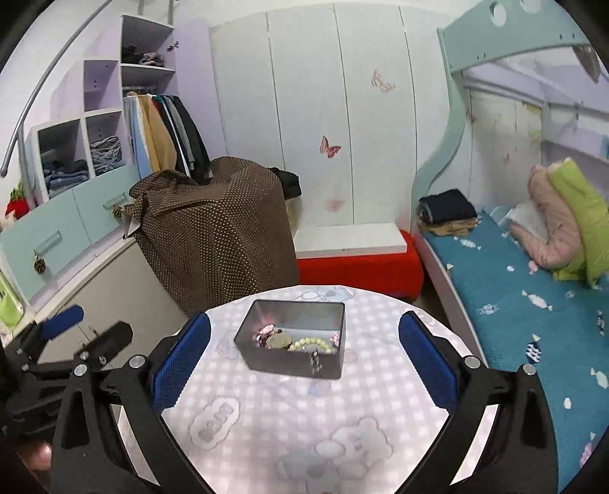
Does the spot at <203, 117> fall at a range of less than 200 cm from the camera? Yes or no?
yes
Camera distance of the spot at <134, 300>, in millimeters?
It's 745 mm away.
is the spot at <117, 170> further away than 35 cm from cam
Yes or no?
yes
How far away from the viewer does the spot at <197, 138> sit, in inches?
The depth is 44.8 in.
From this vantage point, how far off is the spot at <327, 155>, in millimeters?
Roughly 1287 mm from the viewpoint.
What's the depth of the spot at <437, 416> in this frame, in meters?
That's 0.202 m.
